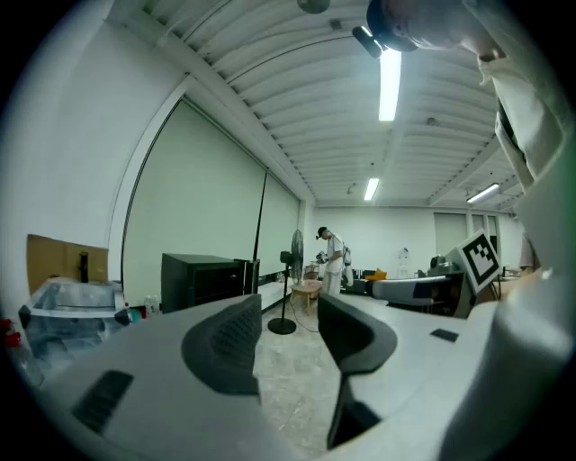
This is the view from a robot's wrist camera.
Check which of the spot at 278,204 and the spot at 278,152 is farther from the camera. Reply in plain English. The spot at 278,204, I'd say.
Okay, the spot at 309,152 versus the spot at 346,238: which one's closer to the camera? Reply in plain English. Closer: the spot at 309,152
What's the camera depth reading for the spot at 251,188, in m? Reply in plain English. The depth is 2.05 m.
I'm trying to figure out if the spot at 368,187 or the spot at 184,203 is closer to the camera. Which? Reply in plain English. That's the spot at 184,203.
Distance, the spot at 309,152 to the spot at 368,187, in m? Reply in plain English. Approximately 1.38 m.
